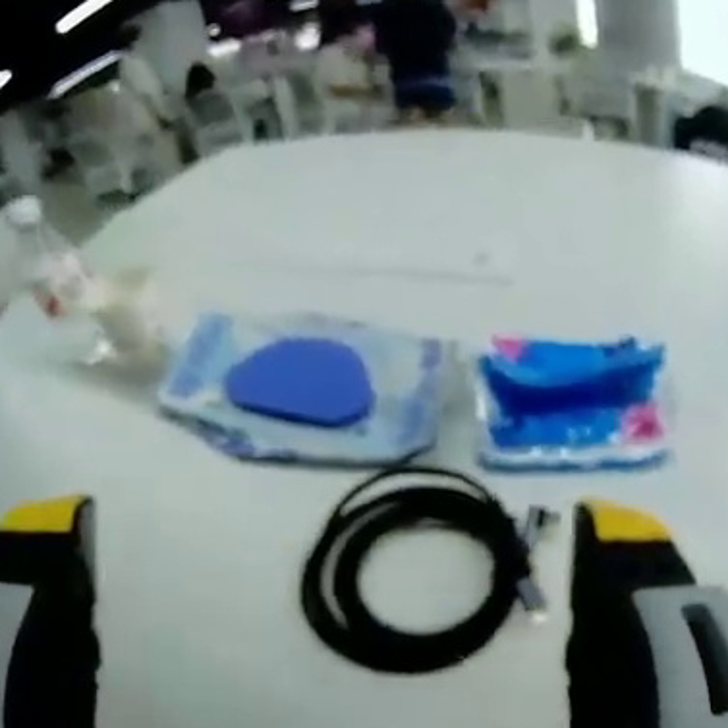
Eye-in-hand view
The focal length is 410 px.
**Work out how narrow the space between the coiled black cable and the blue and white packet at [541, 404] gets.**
0.4 in

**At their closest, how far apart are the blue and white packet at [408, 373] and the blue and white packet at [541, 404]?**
0.8 in

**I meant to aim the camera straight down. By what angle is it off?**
46°

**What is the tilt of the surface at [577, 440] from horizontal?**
7°

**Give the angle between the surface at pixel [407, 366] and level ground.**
6°

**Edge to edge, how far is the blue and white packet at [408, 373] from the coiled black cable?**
0.7 in

